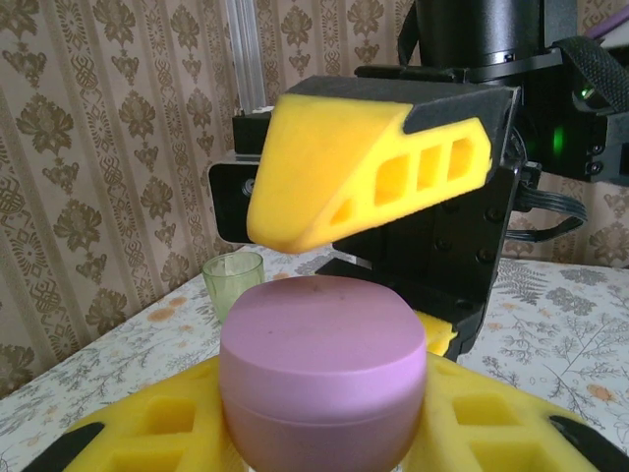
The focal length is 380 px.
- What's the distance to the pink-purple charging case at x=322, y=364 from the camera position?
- About 5.8 cm.
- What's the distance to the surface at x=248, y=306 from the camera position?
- About 7.9 cm.
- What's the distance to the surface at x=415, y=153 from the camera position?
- About 8.1 cm.
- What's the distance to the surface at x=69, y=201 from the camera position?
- About 51.5 cm.
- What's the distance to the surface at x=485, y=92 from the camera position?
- About 8.8 cm.
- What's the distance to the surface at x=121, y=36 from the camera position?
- About 56.4 cm.
